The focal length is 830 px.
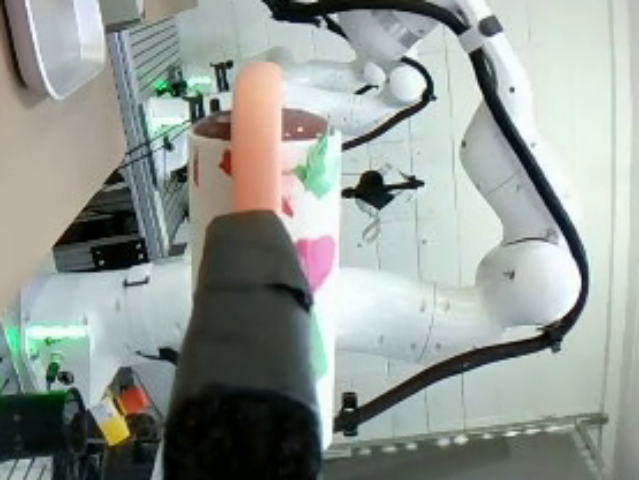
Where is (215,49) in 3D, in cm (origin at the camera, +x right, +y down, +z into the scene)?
(-47.4, -90.4, 383.4)

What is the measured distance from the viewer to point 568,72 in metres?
4.206

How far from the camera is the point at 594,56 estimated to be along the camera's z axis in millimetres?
4183

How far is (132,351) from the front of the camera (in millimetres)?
1072

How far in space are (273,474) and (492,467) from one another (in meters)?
4.698

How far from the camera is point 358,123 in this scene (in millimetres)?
2314

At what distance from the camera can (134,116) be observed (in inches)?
83.56

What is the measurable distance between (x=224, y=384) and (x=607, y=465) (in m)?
4.975

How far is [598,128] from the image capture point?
427.9cm

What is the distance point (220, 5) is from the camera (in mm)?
3801

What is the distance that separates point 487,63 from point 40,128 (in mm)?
538

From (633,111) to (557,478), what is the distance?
6.710 feet

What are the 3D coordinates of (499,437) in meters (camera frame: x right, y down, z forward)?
(1.087, 1.151, 4.788)

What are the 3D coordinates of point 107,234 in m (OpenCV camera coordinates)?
(-0.610, -0.027, 2.351)

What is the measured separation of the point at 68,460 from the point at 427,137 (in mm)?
3499

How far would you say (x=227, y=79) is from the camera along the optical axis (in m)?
3.165

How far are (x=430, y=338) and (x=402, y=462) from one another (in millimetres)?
3753

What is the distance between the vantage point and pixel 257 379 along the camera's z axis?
9.5cm
